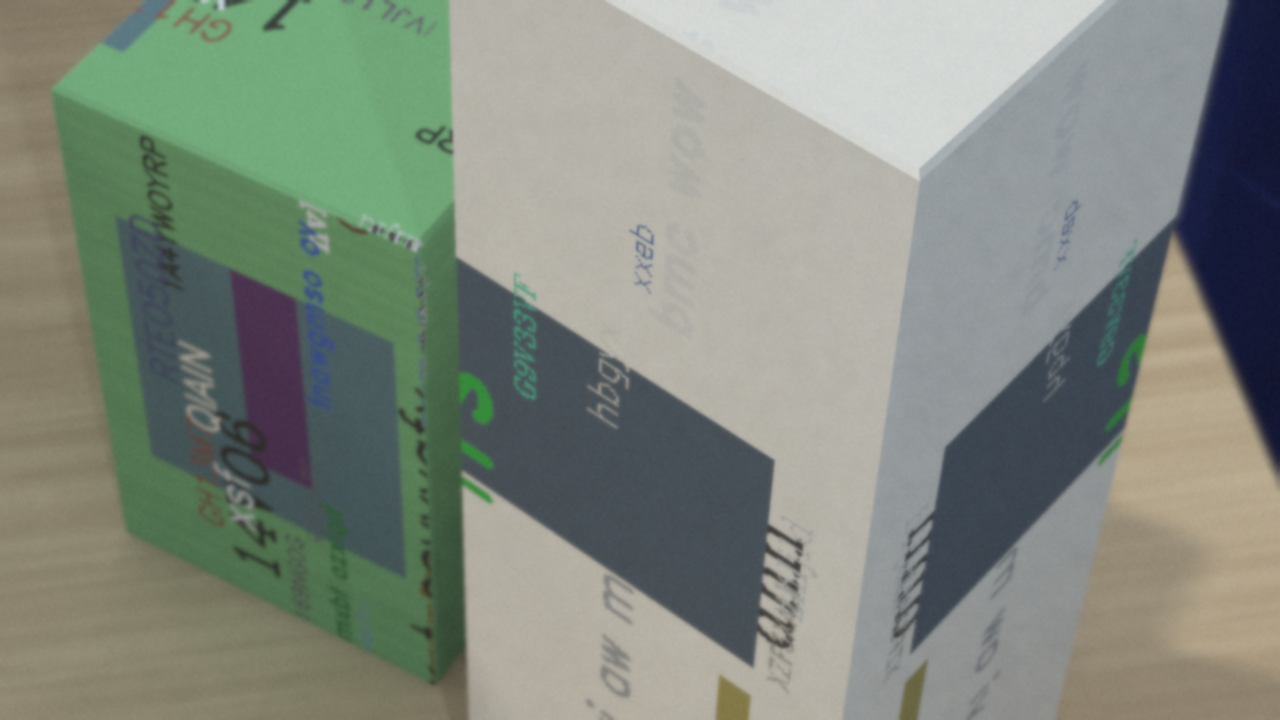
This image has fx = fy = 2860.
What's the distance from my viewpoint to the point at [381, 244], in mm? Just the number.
419
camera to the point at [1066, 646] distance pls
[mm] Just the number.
468
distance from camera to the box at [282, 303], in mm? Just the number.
443
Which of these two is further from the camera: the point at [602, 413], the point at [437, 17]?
point at [437, 17]
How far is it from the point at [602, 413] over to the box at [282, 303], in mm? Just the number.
78
